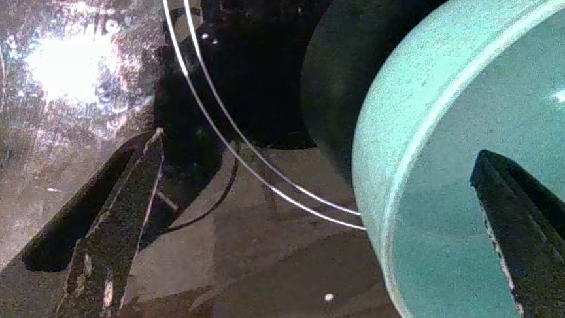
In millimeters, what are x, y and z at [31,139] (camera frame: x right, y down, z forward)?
(-77, -6, 131)

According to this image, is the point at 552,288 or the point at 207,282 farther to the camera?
the point at 207,282

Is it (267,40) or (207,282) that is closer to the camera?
(267,40)

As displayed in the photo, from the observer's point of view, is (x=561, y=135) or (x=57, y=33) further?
(x=561, y=135)

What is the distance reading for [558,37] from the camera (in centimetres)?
13.6

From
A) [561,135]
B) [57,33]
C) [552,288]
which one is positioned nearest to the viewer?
[552,288]

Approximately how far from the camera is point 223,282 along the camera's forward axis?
16.9 cm

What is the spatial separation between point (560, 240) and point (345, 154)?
0.249 ft

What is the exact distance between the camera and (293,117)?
5.56 inches

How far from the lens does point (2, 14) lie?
0.377ft

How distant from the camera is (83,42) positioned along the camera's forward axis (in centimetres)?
12.1

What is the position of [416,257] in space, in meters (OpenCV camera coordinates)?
(0.047, 0.034, 0.147)

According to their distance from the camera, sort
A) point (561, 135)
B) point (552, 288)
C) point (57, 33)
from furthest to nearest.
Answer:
point (561, 135) > point (57, 33) > point (552, 288)

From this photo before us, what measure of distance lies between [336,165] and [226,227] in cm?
4.6

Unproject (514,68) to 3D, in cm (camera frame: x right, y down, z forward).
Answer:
(7.7, -3.0, 14.1)

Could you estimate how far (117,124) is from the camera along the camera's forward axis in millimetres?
133

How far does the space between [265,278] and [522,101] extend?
11.5cm

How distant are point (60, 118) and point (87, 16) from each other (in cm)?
3.3

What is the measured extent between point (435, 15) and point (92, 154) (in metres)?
0.11

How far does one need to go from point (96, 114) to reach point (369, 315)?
0.465 ft

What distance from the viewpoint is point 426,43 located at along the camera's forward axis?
106 mm

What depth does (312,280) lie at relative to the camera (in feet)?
0.58

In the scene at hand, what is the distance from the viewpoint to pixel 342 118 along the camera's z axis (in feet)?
0.47
